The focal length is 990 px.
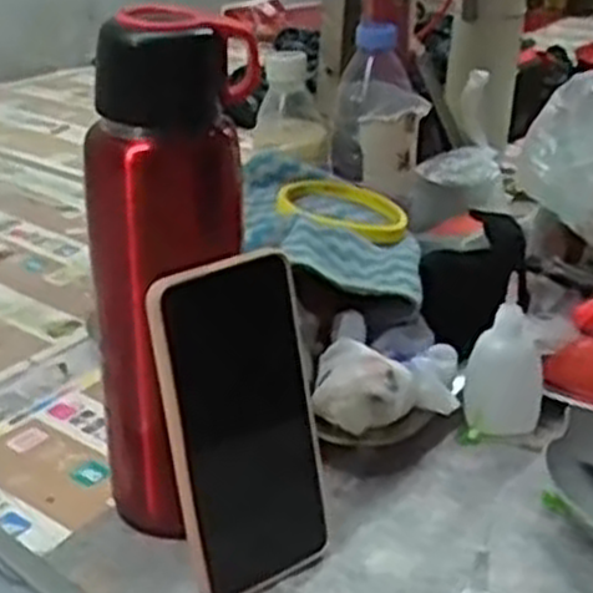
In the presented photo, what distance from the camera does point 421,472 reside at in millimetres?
577

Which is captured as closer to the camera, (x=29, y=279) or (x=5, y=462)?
(x=5, y=462)

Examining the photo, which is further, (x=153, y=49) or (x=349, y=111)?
(x=349, y=111)

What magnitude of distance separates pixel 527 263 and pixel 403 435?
0.155m

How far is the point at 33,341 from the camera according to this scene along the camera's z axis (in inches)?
28.07

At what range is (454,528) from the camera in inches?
21.16

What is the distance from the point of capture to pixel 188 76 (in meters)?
0.451

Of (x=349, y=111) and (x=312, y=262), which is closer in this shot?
(x=312, y=262)

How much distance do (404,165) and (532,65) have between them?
492 mm

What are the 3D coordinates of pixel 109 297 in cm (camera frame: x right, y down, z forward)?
(-9.5, 0.0, 49.7)

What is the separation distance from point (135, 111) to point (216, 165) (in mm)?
49

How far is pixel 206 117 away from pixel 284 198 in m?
0.250

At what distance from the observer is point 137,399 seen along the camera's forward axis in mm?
509

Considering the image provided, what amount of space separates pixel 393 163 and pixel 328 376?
265 mm

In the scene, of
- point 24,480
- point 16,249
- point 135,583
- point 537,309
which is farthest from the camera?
point 16,249

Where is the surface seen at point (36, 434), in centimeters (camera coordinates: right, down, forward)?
(-16.1, 8.5, 61.4)

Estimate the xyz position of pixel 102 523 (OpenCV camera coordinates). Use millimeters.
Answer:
(-104, 122, 537)

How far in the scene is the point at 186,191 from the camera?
1.543ft

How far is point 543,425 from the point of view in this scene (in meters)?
0.616

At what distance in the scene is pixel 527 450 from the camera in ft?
1.953

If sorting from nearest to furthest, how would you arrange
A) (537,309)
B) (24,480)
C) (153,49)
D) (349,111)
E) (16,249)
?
(153,49), (24,480), (537,309), (349,111), (16,249)

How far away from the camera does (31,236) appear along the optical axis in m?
0.877

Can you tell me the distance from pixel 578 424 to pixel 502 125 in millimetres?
532
